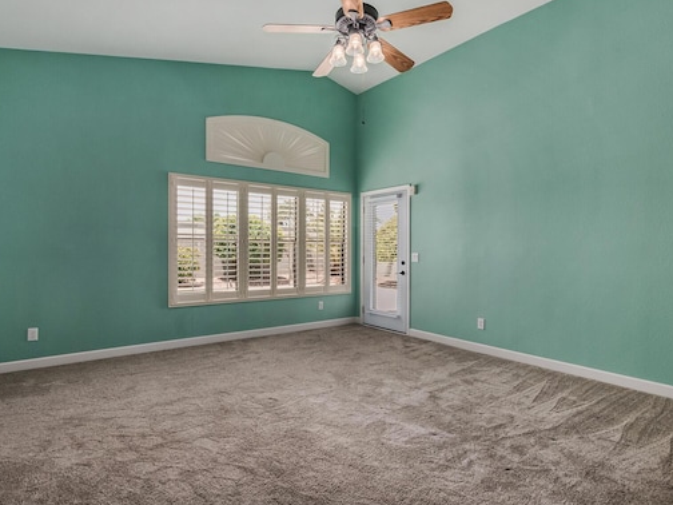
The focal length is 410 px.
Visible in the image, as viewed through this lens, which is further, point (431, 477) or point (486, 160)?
point (486, 160)

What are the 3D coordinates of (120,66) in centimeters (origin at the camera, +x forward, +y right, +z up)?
(444, -235, 203)

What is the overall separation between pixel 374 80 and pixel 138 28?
10.7 feet

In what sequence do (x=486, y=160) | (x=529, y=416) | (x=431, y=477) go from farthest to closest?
(x=486, y=160), (x=529, y=416), (x=431, y=477)

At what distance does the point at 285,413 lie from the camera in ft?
9.92

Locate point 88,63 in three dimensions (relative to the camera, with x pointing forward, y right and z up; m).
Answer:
(4.25, -2.59, 1.97)

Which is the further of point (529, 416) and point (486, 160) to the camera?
point (486, 160)

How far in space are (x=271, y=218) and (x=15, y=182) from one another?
2764 mm

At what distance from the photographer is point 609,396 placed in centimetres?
343

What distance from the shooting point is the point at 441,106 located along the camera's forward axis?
522cm

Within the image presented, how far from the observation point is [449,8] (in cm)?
297

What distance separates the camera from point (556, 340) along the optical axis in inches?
162

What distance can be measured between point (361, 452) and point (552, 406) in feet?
5.51

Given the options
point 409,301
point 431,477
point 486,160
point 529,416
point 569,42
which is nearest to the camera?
point 431,477

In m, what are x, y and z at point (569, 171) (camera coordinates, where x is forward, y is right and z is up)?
(4.01, 2.23, 0.78)

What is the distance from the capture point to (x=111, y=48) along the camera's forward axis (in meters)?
4.19

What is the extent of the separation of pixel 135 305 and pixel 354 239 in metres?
3.26

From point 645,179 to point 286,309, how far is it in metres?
4.19

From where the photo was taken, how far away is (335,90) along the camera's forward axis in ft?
20.4

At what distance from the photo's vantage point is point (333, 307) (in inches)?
245

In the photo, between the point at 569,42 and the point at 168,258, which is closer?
the point at 569,42

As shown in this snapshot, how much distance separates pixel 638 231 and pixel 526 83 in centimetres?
186

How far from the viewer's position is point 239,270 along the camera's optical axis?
5285 mm
